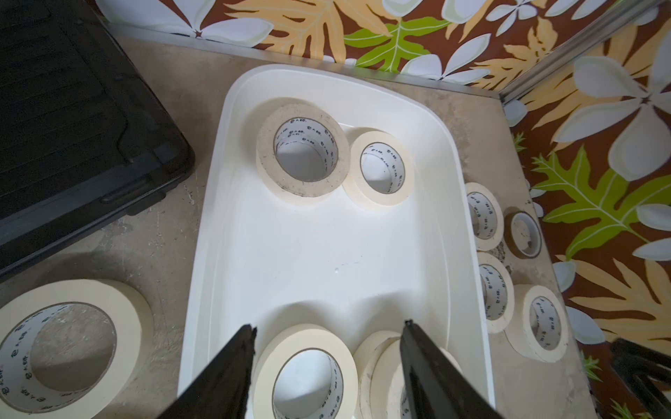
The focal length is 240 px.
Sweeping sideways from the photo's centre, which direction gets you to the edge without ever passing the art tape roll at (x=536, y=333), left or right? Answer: Left
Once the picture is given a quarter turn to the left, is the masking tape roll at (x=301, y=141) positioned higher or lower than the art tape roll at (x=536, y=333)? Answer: Lower
